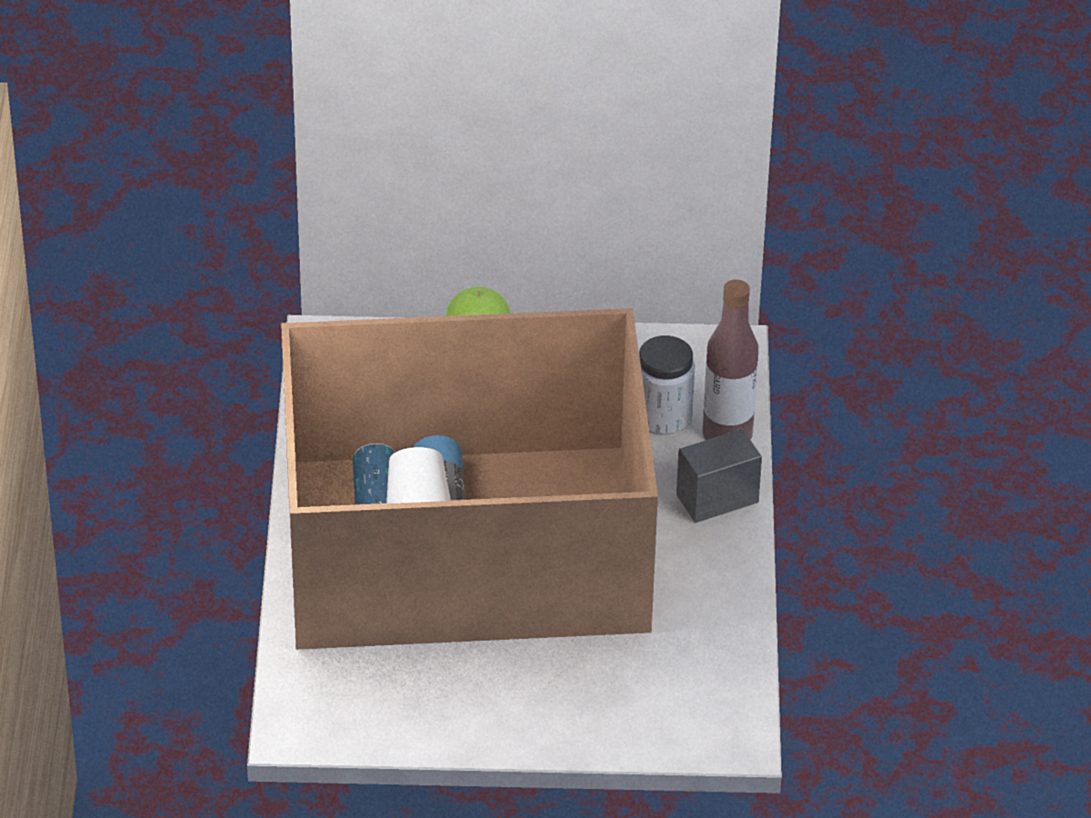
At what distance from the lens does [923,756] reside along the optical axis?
18.761ft

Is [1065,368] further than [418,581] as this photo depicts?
Yes

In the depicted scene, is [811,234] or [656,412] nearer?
[656,412]

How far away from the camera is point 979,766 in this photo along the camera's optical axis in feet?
18.724

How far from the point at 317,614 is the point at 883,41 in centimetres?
250.0

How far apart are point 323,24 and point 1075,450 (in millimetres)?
1565

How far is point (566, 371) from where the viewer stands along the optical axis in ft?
15.672

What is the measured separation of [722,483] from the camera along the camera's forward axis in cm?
476.3

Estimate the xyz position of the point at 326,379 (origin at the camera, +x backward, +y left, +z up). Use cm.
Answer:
(-475.6, 25.1, 3.4)

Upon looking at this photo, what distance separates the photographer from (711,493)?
15.633 feet

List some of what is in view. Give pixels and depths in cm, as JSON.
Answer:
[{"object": "bottle", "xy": [731, 367], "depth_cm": 478.3}]

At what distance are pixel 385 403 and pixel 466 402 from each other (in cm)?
9.5

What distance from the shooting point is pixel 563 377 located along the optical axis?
4.783 meters

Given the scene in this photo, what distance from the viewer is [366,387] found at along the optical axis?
15.651 feet

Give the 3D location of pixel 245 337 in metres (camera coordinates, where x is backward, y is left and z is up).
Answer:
(-6.295, 0.456, 0.108)

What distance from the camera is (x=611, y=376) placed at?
478.8 cm

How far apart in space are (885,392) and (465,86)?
1260 millimetres

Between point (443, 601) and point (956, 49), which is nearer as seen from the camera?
point (443, 601)
